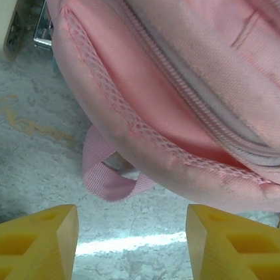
Lining my fingers up with the bag at 211,60 takes a sideways move of 0.03 m right.
The range from the camera to the bag at 211,60 is 0.09 m.
The end-effector-frame vertical offset from the gripper line to the bag at 211,60 comes out to 0.05 m up.
